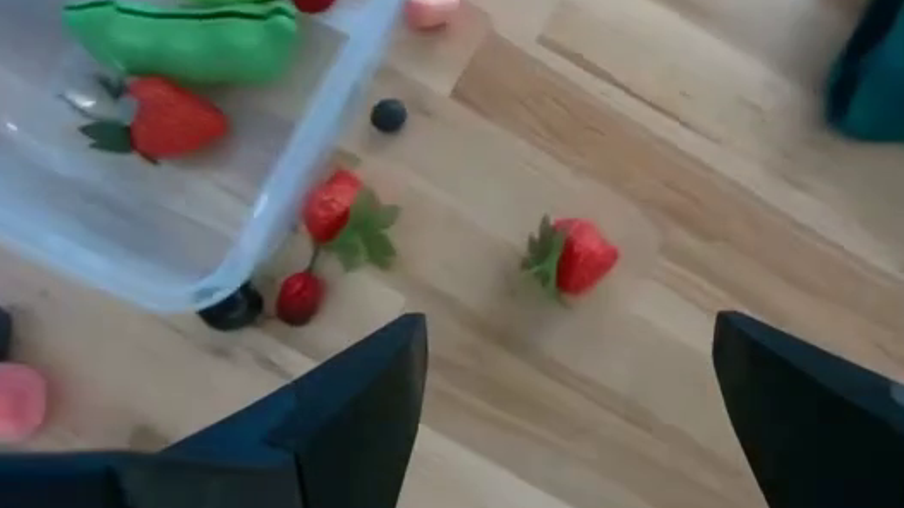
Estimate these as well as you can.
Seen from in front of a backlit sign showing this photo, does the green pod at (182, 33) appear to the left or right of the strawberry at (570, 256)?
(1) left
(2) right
(1) left
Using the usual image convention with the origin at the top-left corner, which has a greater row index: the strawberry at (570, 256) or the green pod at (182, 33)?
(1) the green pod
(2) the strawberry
(2) the strawberry
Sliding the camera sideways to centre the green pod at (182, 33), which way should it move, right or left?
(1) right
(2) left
(2) left
